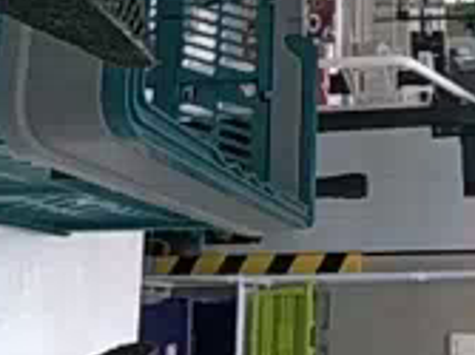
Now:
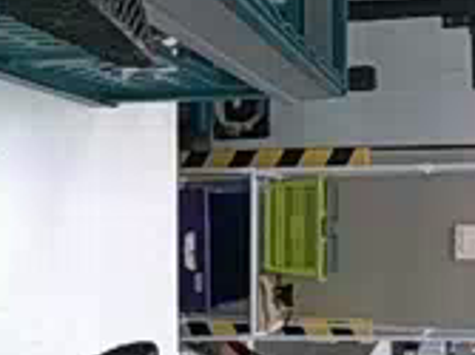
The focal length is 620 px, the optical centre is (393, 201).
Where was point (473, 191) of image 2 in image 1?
[468, 299]
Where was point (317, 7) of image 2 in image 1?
[283, 132]
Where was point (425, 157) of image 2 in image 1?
[418, 264]
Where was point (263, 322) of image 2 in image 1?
out of view
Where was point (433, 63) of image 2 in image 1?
[424, 171]
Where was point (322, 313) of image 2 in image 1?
out of view
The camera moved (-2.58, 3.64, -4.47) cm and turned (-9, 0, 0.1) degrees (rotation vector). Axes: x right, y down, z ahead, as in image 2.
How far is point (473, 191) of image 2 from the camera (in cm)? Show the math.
In image 1: (468, 299)
Lens distortion: small
With the camera's turn undone = (468, 299) rotated by (9, 0, -0.1) degrees = (467, 201)
Shift in y = 201 - 191 = 10 px
Pixels from centre = 201 - 201 = 0 px
Depth = (focal length * move down - pixels from centre * move ahead) / shift = (620 * 3.64 - 0 * (-4.47)) / 10 = (2256.8 - 0) / 10 = 2256.8 / 10 = 225.7 cm
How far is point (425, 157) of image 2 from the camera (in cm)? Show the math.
In image 1: (418, 264)
Lens distortion: small
With the camera's turn undone = (418, 264) rotated by (9, 0, -0.1) degrees = (418, 166)
Shift in y = 166 - 157 = 9 px, too small to triangulate
Depth by eye ~ 231.1 cm
